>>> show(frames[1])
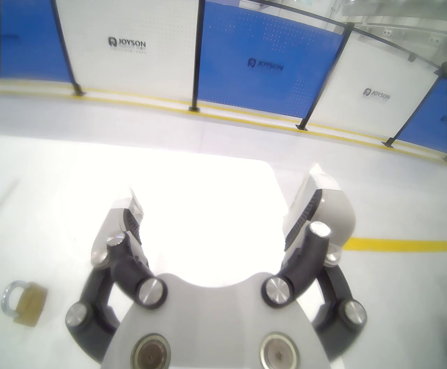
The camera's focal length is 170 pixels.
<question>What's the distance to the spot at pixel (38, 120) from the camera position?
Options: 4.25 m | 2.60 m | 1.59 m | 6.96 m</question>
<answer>1.59 m</answer>
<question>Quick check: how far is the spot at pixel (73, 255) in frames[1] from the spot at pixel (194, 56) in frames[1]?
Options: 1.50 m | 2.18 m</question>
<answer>2.18 m</answer>
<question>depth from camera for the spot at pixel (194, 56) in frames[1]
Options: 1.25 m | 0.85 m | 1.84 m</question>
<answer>1.84 m</answer>
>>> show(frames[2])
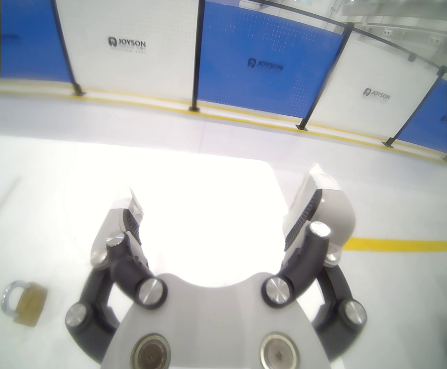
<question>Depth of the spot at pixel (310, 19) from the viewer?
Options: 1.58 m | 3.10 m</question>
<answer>1.58 m</answer>
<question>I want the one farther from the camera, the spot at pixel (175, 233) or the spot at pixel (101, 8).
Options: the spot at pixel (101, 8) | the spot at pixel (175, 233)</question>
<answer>the spot at pixel (101, 8)</answer>
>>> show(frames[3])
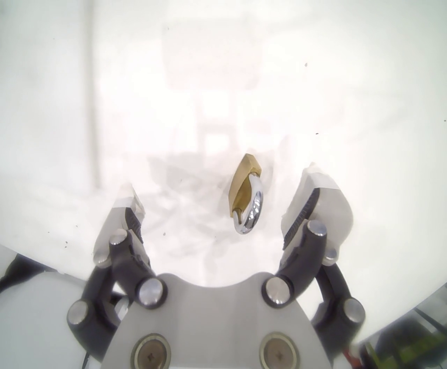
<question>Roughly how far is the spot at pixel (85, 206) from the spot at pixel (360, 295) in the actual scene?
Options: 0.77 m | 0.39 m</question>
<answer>0.39 m</answer>
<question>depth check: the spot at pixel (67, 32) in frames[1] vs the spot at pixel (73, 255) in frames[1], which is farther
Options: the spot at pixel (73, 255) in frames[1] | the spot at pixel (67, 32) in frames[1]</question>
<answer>the spot at pixel (67, 32) in frames[1]</answer>
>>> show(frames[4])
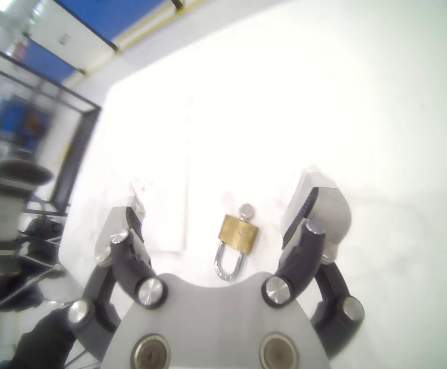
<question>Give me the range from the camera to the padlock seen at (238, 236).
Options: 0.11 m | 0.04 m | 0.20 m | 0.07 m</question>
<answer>0.20 m</answer>
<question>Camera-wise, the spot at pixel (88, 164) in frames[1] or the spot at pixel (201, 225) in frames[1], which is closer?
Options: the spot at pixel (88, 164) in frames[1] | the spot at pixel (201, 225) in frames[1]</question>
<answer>the spot at pixel (201, 225) in frames[1]</answer>
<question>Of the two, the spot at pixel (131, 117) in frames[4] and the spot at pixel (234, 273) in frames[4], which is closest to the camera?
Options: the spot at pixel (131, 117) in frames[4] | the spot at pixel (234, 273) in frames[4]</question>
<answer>the spot at pixel (234, 273) in frames[4]</answer>
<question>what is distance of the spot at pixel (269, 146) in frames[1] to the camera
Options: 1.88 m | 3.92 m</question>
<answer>1.88 m</answer>
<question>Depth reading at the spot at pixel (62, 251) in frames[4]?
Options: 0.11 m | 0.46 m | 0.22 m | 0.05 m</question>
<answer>0.46 m</answer>
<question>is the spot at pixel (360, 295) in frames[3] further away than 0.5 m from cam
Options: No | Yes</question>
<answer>No</answer>
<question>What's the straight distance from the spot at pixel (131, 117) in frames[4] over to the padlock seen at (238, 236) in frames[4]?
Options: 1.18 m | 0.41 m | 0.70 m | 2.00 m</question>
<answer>0.41 m</answer>
